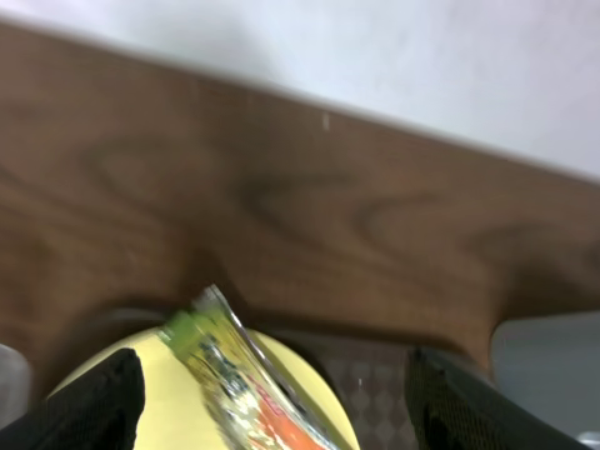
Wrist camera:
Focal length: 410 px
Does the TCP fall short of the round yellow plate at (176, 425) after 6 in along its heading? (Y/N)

N

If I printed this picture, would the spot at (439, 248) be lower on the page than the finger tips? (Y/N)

N

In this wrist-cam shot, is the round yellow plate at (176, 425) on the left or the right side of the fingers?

left

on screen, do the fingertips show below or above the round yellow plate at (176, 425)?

above

